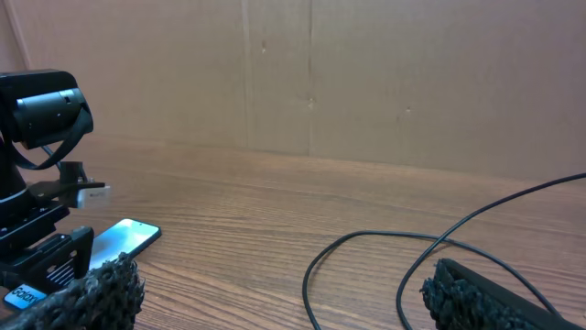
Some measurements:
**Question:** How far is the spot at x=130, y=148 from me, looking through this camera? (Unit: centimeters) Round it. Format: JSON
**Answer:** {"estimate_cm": 72}

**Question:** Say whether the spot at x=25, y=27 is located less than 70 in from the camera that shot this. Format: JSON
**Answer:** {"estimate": true}

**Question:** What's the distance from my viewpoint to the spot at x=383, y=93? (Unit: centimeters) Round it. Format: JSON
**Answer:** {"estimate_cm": 57}

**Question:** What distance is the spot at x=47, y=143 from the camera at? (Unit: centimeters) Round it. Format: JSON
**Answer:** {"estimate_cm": 28}

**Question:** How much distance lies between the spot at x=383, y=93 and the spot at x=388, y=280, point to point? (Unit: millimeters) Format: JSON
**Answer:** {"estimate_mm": 359}

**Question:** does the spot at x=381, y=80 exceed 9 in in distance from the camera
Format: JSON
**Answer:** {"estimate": true}

